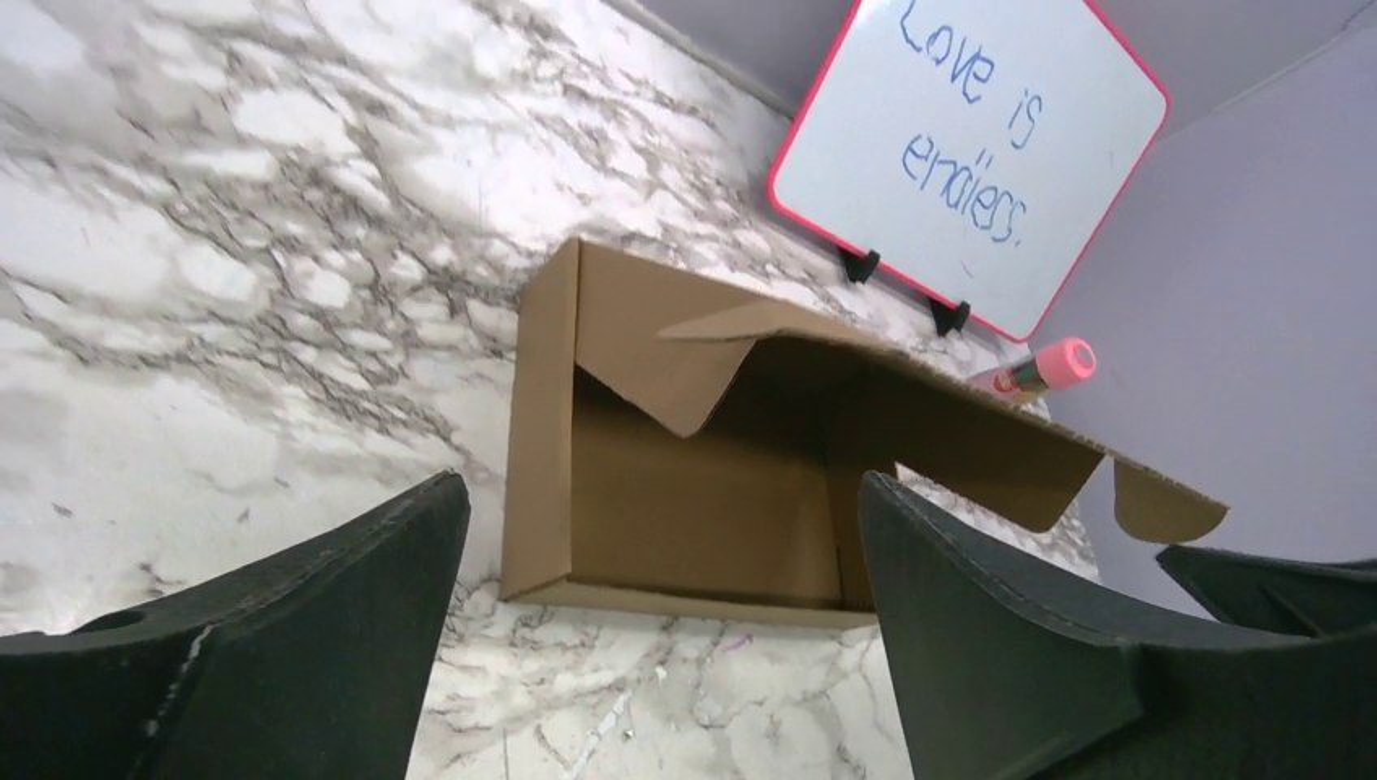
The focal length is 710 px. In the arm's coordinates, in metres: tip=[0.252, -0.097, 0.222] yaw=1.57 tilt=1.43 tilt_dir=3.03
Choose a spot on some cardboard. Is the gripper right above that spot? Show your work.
Cardboard: pixel (725, 532)
Spot straight below the gripper: (363, 643)
Gap right in the picture ≈ 0.202 m
Gap up in the picture ≈ 0.090 m
Picture right, in the arm's axes = (cos(yaw), sin(yaw)) = (cos(1.57), sin(1.57)) = (0.001, 1.000)
Picture up, in the arm's axes = (-sin(yaw), cos(yaw)) = (-1.000, 0.001)
Move = gap right × picture right + gap up × picture up = 0.202 × (0.001, 1.000) + 0.090 × (-1.000, 0.001) = (-0.090, 0.202) m
Goal = tip + move = (0.252, -0.097) + (-0.090, 0.202) = (0.162, 0.105) m
Length of the move = √((-0.090)² + 0.202²) = 0.221 m
Lined up (within 0.02 m)? 0.221 ≥ 0.02, so no
